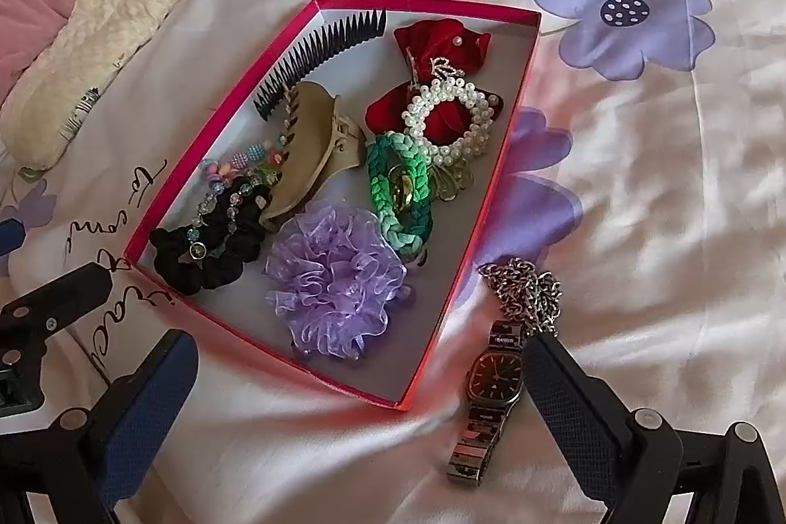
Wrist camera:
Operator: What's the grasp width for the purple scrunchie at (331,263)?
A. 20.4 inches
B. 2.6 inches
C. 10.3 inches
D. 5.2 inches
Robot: B
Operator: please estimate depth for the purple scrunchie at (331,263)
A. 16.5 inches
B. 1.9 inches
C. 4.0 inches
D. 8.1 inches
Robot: D
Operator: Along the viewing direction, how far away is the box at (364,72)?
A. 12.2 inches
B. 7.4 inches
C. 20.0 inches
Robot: A
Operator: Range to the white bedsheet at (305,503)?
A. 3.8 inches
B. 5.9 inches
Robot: B
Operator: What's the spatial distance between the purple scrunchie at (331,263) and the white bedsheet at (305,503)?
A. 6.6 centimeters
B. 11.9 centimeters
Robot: B
